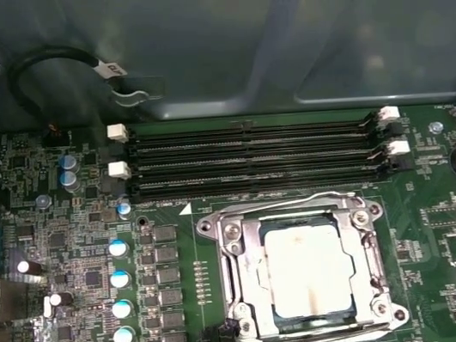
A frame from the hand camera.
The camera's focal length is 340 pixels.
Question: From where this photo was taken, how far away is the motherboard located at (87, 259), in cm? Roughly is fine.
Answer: 17 centimetres

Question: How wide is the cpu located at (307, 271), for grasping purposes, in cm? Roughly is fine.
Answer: 4 centimetres

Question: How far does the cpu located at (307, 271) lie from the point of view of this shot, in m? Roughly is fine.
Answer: 0.17 metres

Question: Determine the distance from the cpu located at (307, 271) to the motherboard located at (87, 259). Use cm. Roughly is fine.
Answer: 11 centimetres

